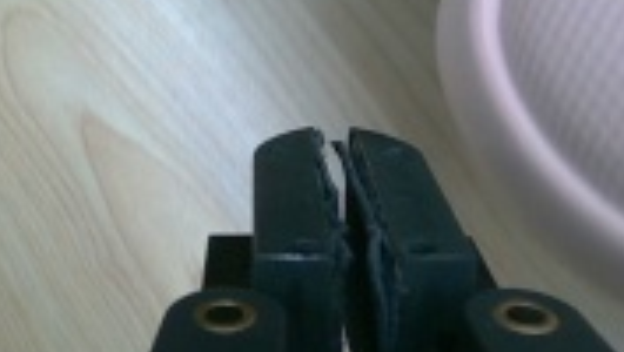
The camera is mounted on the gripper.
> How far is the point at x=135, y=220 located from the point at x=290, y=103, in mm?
56mm.
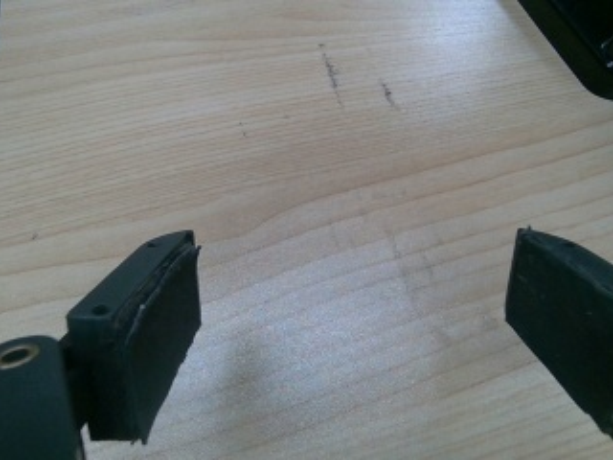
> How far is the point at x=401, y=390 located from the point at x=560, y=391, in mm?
47mm.
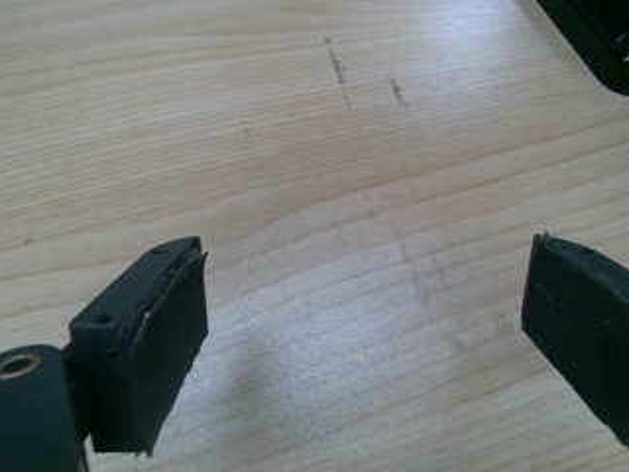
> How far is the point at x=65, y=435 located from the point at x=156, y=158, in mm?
129mm.
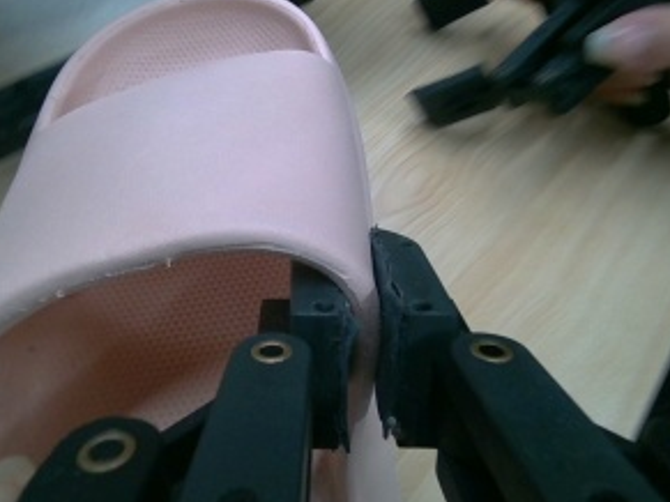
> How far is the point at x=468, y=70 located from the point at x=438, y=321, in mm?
191mm.
